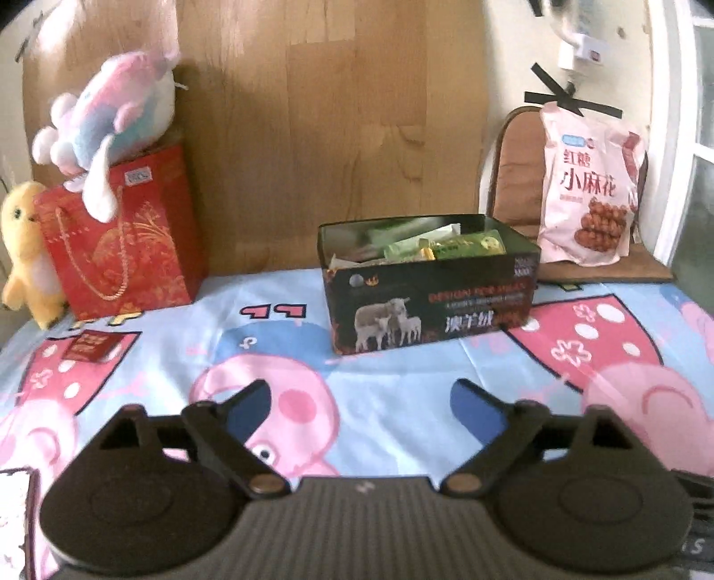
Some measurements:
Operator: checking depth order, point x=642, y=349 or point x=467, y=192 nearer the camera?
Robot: Point x=642, y=349.
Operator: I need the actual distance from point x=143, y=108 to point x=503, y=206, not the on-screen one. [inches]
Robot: 19.9 in.
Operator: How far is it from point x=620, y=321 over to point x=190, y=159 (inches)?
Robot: 23.4 in.
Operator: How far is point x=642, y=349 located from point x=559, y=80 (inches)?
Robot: 16.3 in.
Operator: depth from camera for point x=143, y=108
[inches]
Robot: 9.6 in.
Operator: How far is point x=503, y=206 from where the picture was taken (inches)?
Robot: 18.6 in.
